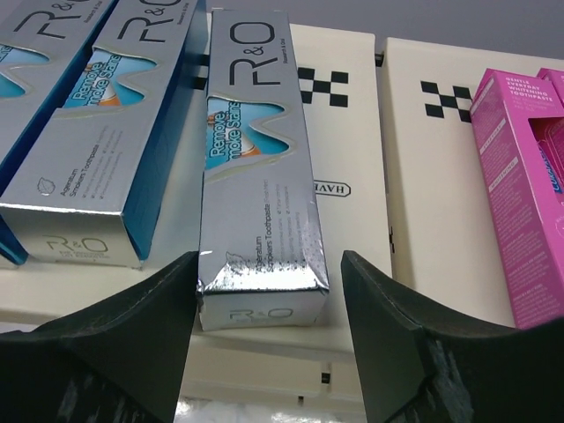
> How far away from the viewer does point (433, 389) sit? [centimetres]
About 6.1 centimetres from the camera.
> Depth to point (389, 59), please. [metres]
0.262 metres from the camera.
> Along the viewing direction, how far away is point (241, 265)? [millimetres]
That's 120 millimetres.
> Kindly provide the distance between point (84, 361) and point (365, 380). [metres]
~0.083 metres
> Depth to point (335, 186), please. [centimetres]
Somewhere near 19.5 centimetres.
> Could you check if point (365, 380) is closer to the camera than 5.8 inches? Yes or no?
yes
